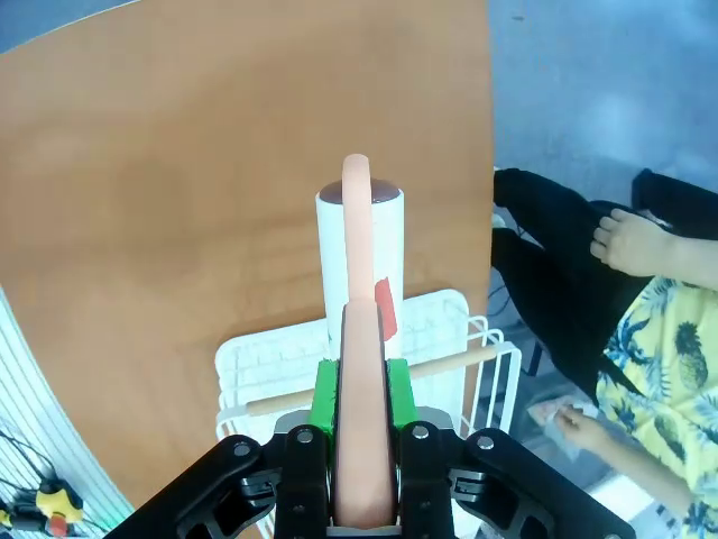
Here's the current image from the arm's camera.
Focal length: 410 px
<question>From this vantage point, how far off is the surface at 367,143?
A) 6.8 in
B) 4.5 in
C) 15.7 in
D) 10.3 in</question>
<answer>C)</answer>
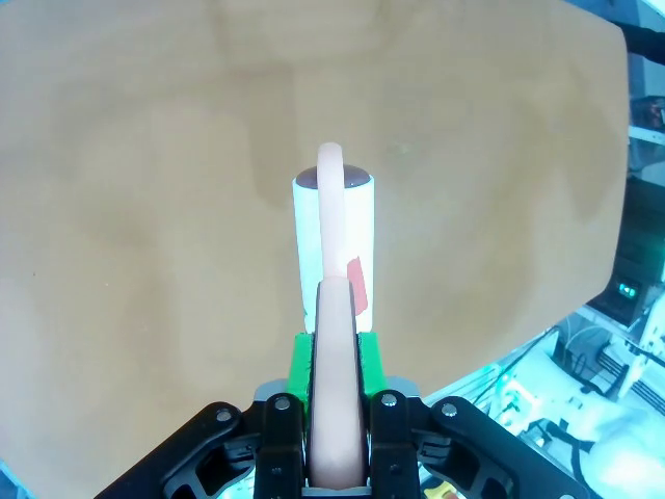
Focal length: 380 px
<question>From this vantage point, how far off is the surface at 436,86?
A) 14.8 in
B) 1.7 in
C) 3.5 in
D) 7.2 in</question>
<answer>A)</answer>
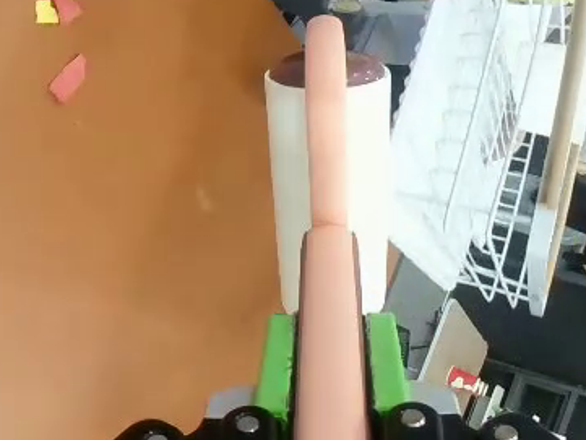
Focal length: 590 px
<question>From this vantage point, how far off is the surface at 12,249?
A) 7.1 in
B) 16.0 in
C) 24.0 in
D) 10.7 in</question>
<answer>B)</answer>
